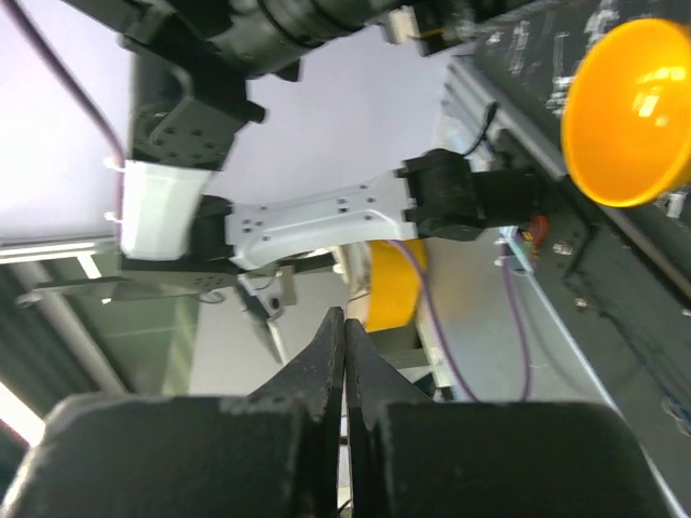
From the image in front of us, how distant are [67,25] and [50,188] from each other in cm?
26.2

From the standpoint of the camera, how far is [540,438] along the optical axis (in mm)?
32

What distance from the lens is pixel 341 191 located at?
1.448ft

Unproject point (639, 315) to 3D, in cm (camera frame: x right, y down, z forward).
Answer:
(23.4, 4.2, 33.7)

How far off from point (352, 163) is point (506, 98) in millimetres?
310

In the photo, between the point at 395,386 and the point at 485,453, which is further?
the point at 395,386

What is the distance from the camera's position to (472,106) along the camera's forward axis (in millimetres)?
602

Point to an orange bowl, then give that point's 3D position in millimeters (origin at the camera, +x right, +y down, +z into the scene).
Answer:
(626, 108), at (195, -109, 295)

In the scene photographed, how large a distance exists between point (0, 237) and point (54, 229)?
8.6 cm

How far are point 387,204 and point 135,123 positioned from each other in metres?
0.242

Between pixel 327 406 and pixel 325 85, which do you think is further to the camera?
pixel 325 85

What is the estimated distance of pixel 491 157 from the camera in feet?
1.751

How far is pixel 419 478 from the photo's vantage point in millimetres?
30

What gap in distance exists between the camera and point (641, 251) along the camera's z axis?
1.112ft

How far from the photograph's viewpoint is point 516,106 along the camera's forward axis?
1.637 ft

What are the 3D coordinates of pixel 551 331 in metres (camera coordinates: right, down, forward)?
(0.221, 0.075, 0.462)

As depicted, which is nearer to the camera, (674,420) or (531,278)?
(674,420)

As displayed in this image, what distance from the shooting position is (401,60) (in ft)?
2.136
